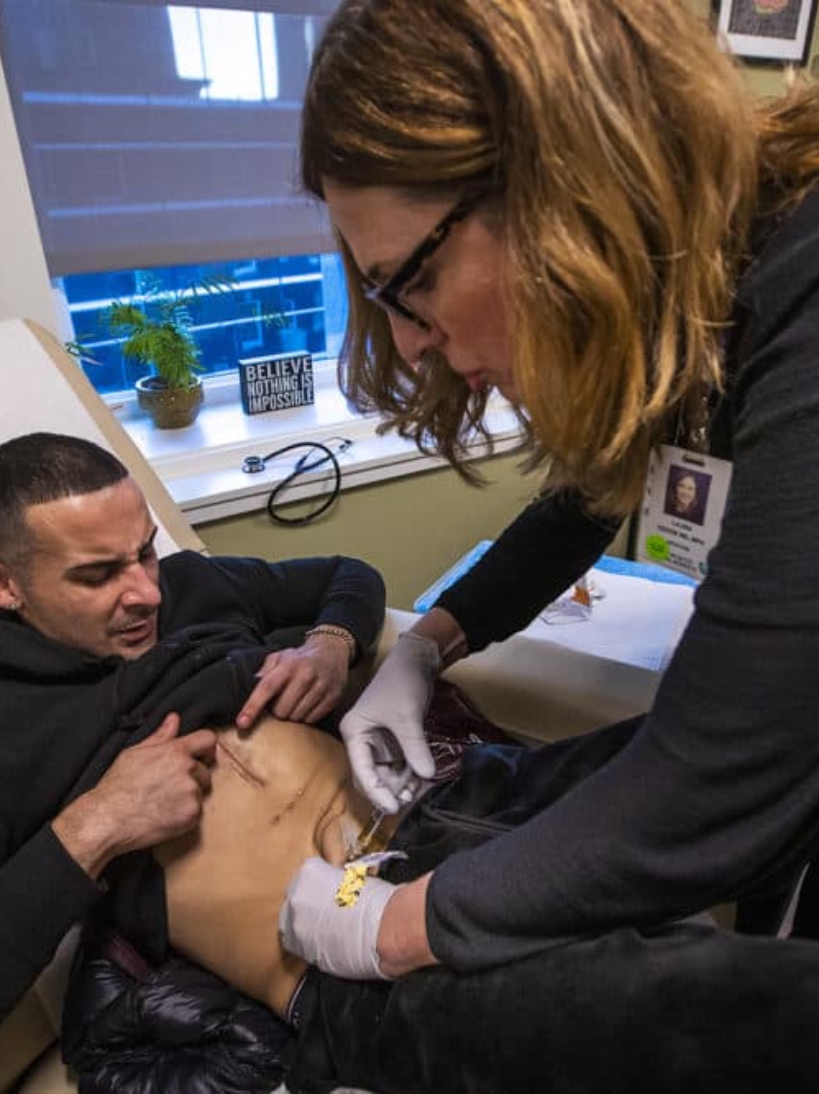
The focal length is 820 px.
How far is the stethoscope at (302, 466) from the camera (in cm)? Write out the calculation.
Endpoints: (243, 472), (344, 473)
Physical size ≈ 23.1 cm
Apparent size = √((344 − 243)² + (473 − 472)²) = 101 px
Depth = focal length × physical size / apparent size = 820 × 23.1 / 101 = 187.5 cm
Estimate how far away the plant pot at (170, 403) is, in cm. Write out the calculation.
Endpoints: (137, 399), (203, 399)
Physical size ≈ 15.5 cm
Apparent size = 203 − 137 = 66 px
Depth = focal length × physical size / apparent size = 820 × 15.5 / 66 = 192.6 cm
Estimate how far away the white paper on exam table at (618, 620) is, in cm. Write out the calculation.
Endpoints: (542, 613), (677, 647)
Physical size ≈ 28.8 cm
Apparent size = √((677 − 542)² + (647 − 613)²) = 139 px
Depth = focal length × physical size / apparent size = 820 × 28.8 / 139 = 169.9 cm
